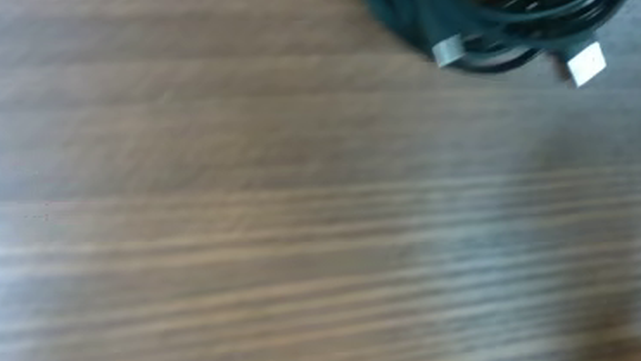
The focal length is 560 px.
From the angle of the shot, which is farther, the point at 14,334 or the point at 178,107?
the point at 14,334

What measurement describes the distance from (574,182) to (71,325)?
0.204m

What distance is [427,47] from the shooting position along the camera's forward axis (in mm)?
176

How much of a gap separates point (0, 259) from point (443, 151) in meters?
0.155

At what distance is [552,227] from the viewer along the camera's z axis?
23.6 centimetres

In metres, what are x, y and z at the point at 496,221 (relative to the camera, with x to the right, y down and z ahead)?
(0.074, 0.017, 0.229)

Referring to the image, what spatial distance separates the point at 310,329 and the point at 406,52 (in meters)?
0.117

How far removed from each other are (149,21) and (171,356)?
0.414 ft

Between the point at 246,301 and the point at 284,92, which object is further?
the point at 246,301

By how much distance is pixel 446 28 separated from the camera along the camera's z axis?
0.538ft

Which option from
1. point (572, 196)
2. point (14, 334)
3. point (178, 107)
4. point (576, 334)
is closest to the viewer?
point (178, 107)

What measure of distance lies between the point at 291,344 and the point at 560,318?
0.134 meters

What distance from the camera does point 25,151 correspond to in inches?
7.05

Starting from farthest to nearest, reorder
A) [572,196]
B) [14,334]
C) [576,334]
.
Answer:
[576,334] > [572,196] > [14,334]

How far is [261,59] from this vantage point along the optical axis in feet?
0.596

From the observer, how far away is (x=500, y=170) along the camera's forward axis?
21.8 centimetres

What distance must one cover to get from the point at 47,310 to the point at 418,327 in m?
0.146

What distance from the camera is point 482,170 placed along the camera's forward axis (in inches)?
8.50

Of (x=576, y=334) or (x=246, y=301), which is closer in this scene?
(x=246, y=301)

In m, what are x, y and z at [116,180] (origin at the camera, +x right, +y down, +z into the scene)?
(-0.065, 0.000, 0.189)

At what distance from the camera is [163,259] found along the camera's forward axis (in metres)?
0.204

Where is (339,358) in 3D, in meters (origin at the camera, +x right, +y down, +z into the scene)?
(0.009, 0.078, 0.242)

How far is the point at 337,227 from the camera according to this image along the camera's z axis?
0.700 feet
